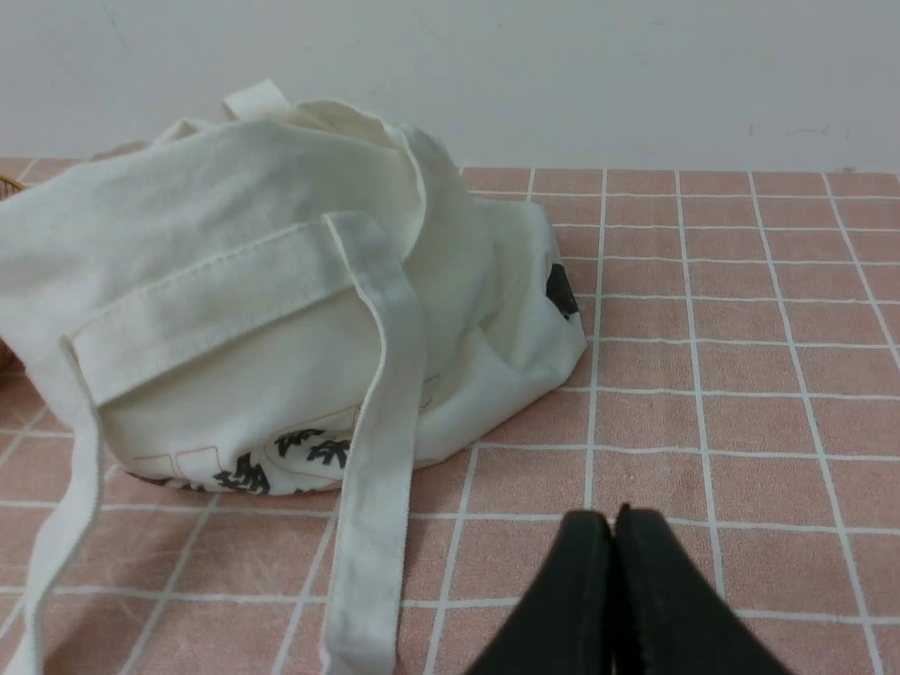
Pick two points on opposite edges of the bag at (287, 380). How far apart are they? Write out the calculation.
True size ≈ 19.3 cm
Endpoints: (49, 406), (582, 350)
Size in the image = √((582 − 49)² + (406 − 350)²) = 536 px
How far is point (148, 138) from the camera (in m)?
0.547
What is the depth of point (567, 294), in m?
0.377
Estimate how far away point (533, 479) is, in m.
0.319
